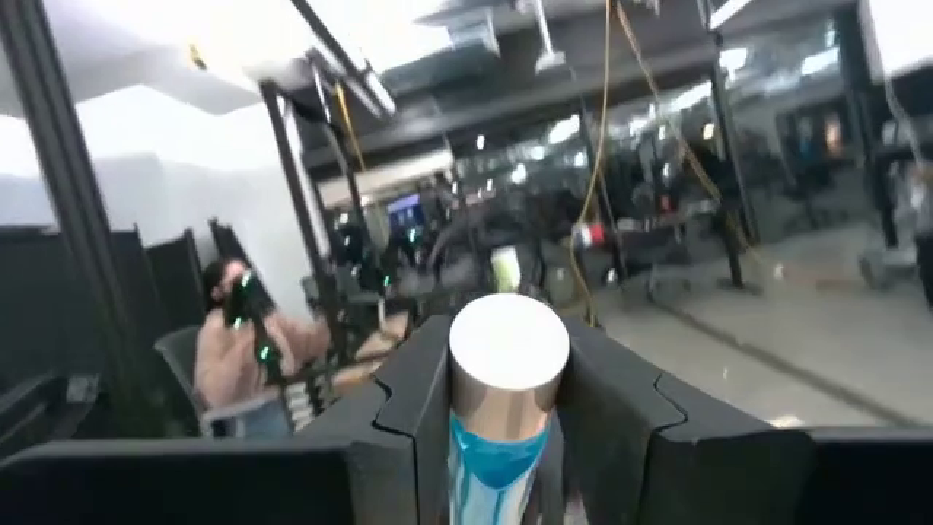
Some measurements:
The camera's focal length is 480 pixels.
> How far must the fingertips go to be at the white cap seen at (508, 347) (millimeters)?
10 millimetres
